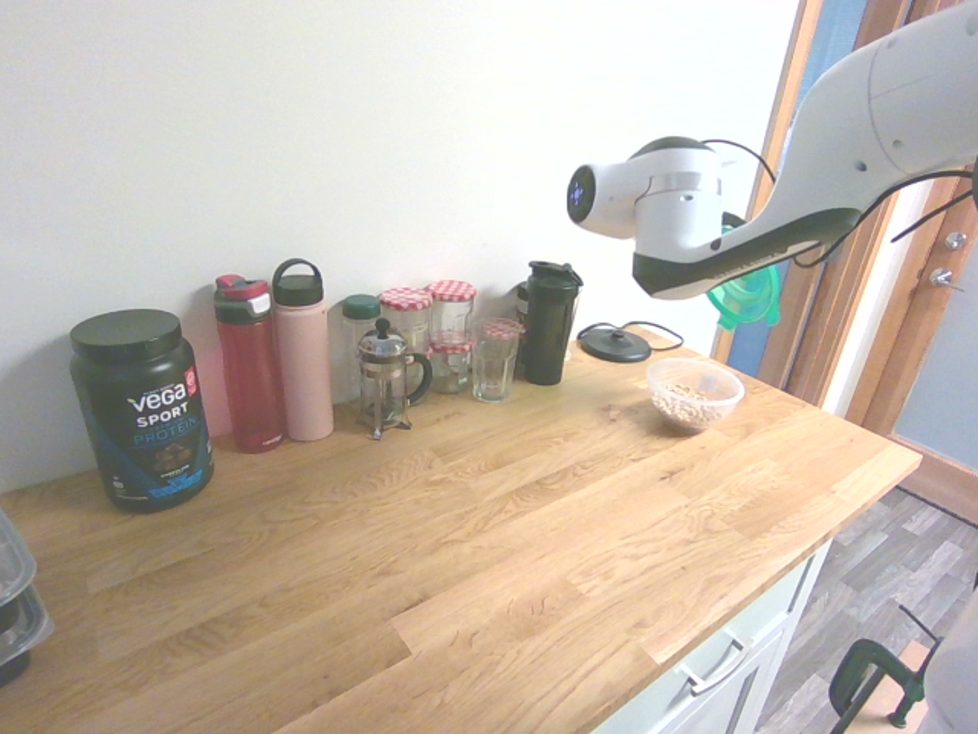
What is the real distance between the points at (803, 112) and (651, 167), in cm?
18.8
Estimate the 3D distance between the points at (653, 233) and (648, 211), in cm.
2.6
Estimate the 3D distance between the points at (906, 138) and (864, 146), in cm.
3.0
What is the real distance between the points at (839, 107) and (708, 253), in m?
0.179
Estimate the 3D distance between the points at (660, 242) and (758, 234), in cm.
12.1
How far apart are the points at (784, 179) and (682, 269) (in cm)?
14.4
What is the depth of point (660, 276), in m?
0.657
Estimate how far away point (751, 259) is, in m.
0.574
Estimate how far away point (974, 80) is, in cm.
38.4
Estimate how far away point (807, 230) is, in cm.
51.7
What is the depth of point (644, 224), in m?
0.676
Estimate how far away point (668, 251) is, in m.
0.653
